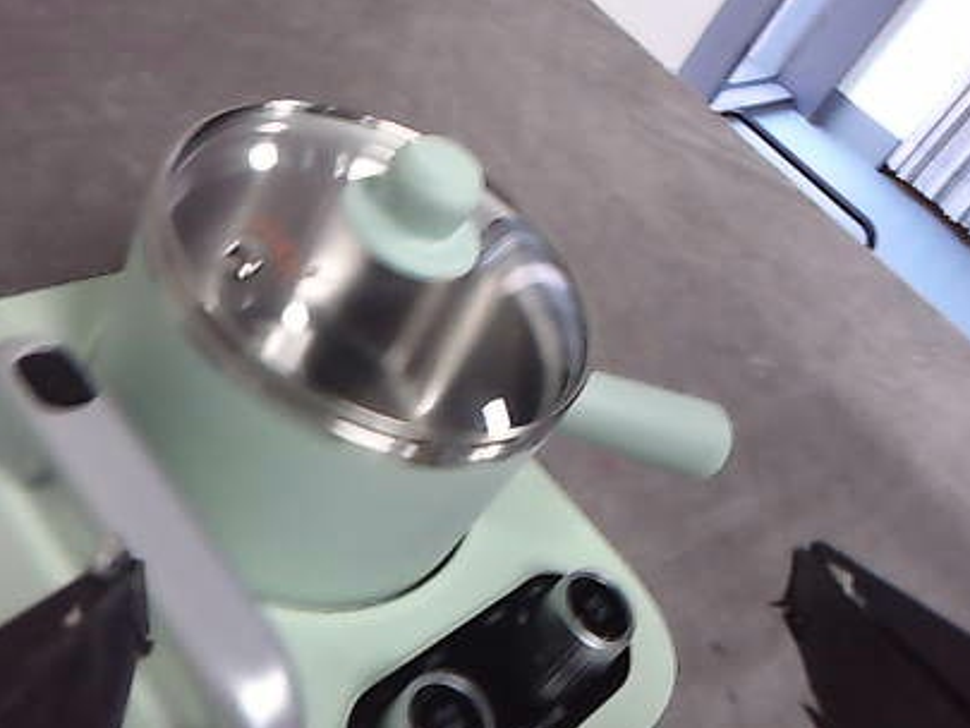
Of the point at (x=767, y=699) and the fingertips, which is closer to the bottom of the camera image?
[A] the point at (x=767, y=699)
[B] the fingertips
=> A
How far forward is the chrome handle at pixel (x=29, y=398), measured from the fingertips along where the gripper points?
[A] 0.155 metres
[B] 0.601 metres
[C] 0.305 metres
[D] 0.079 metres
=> A
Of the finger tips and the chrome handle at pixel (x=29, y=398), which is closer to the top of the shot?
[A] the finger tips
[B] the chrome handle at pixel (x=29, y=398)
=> B
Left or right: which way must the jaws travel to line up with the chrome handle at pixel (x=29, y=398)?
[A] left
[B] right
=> A
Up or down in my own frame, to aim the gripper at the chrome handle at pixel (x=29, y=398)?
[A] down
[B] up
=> A
